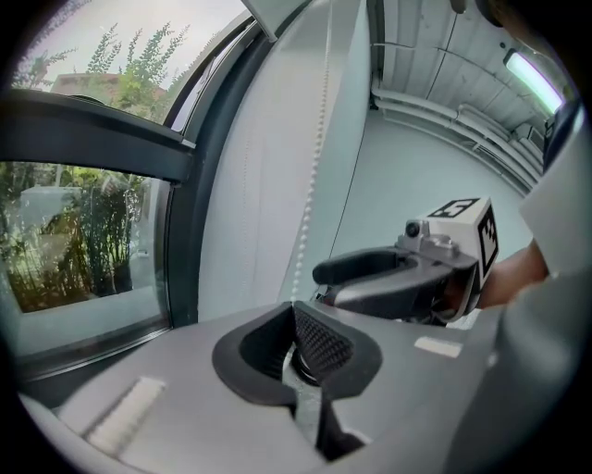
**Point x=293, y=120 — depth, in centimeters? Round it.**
20 cm

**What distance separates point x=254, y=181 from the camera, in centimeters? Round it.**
24 cm

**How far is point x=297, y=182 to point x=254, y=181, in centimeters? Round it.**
8 cm

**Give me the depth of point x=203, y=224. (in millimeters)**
294 mm

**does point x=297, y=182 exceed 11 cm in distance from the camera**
yes

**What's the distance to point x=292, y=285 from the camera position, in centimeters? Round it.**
24 cm

